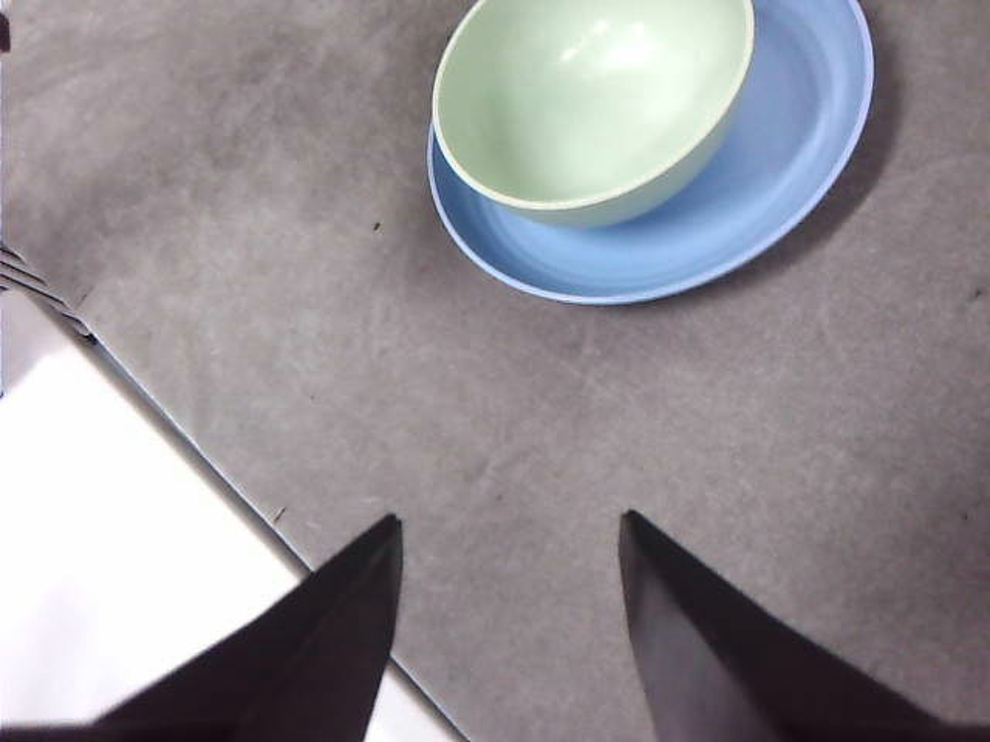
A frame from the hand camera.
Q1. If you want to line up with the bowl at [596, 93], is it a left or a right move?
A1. Right

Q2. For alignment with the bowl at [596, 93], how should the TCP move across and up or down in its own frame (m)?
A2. Right by 0.044 m; up by 0.074 m

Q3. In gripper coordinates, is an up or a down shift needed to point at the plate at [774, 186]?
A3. Up

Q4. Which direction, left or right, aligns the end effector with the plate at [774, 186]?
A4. Right

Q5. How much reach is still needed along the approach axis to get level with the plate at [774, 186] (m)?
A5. 0.199 m

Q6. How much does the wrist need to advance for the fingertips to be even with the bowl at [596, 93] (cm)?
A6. 26.9 cm

